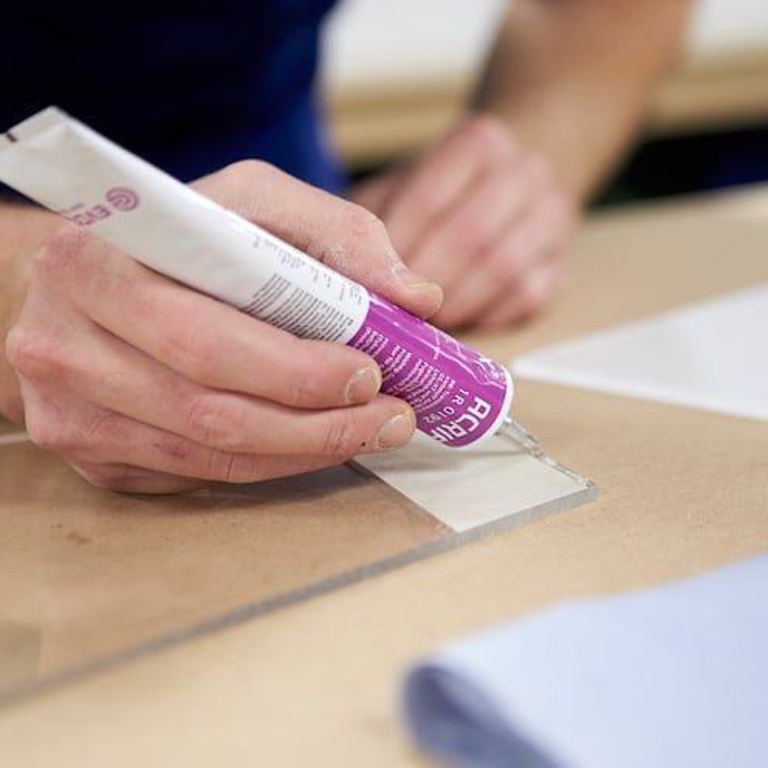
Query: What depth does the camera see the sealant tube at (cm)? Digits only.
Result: 46.7
